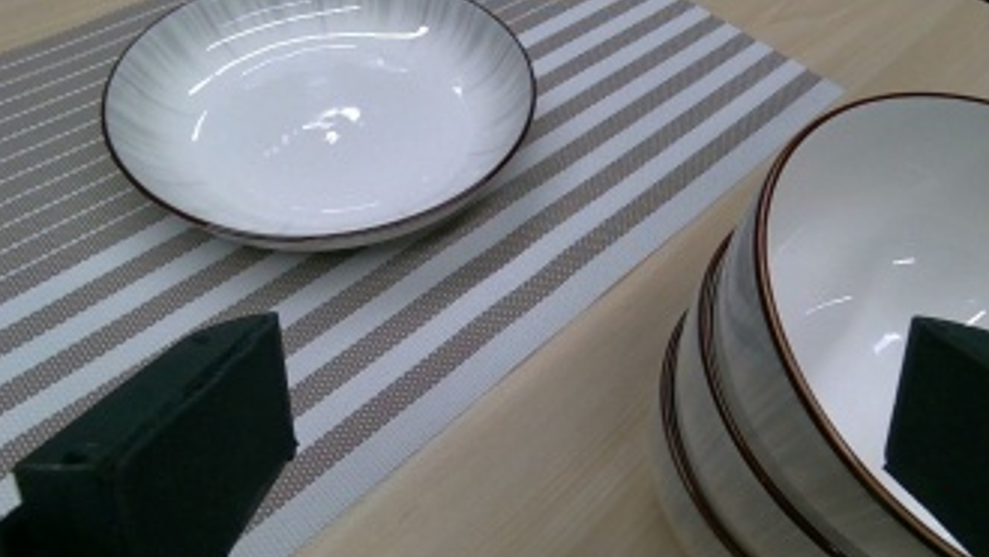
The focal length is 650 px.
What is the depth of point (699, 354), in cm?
14.9
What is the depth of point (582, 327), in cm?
26.0
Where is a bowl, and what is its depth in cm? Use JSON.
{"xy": [322, 97], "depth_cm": 31.4}
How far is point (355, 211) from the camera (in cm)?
27.5
